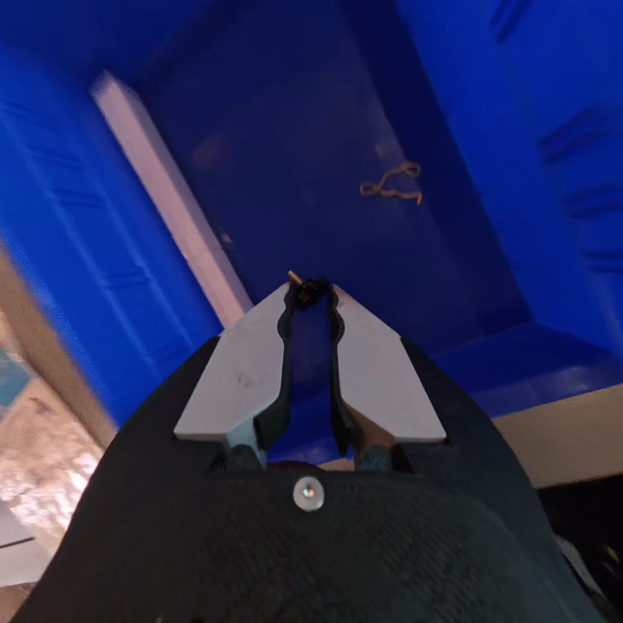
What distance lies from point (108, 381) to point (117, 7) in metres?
0.202

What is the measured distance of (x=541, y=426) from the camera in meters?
0.171

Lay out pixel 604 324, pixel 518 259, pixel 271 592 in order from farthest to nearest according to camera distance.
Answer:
pixel 518 259
pixel 604 324
pixel 271 592

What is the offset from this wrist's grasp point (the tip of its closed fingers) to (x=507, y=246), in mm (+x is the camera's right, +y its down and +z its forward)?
(112, -22, -4)

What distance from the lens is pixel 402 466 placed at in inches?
2.39

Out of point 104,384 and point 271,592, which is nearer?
point 271,592

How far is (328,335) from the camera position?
0.191 meters

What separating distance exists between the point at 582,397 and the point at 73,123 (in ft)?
1.151

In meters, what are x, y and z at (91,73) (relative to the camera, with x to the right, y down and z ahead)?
(-0.139, -0.151, 0.165)

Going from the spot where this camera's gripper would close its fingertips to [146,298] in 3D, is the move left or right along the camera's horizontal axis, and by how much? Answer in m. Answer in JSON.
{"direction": "left", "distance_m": 0.095}

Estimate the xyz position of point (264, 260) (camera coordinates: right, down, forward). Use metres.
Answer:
(-0.034, -0.037, 0.190)

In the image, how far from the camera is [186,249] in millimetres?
182

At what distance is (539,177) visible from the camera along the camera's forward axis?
0.356 feet

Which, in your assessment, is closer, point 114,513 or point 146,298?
point 114,513

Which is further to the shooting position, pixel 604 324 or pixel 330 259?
pixel 330 259

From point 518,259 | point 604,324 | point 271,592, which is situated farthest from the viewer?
point 518,259

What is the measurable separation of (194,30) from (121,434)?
9.26 inches

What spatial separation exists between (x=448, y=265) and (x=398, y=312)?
0.137ft

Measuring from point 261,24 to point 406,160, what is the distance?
0.395 feet

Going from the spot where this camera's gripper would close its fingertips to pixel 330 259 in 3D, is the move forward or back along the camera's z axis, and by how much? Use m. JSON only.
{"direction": "forward", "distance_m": 0.027}

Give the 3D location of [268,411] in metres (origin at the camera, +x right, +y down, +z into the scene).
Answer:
(-0.012, 0.027, 0.070)

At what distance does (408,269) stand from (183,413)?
0.488 ft

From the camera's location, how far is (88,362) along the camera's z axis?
0.117 m

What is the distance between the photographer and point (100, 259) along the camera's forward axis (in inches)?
5.46

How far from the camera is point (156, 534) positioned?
0.045m

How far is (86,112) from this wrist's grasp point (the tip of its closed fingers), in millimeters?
181

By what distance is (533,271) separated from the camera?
0.454ft
